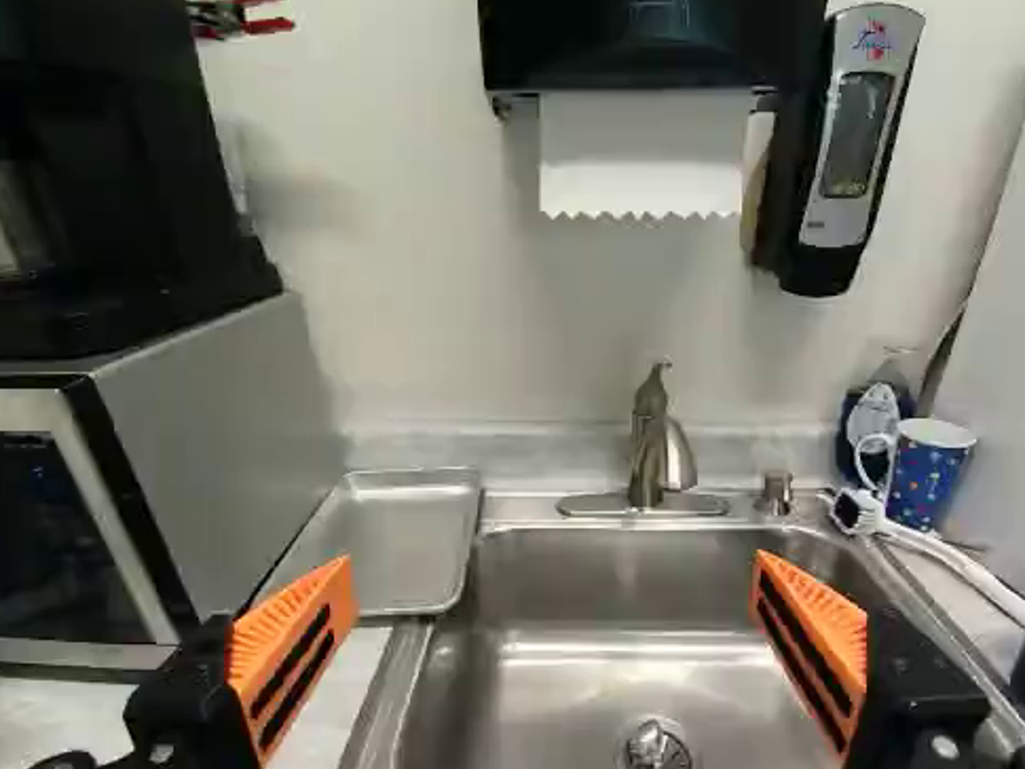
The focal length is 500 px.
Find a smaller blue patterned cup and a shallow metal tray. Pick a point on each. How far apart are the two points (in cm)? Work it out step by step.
Smaller blue patterned cup: pixel (930, 451), depth ~ 63.6 cm
Shallow metal tray: pixel (404, 524), depth ~ 73.1 cm
Difference in the image plane ~ 70.5 cm
Depth difference = 73.1 - 63.6 = 9.5 cm
Straight-line distance = sqrt(difference in the image plane**2 + depth difference**2) = sqrt(70.5**2 + 9.5**2) = 71.1 cm
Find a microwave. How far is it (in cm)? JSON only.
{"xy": [75, 510], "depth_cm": 38.8}
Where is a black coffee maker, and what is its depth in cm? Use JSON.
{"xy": [47, 214], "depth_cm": 41.0}
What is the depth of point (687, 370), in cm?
78.5
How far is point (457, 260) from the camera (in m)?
0.703
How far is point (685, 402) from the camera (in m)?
0.810
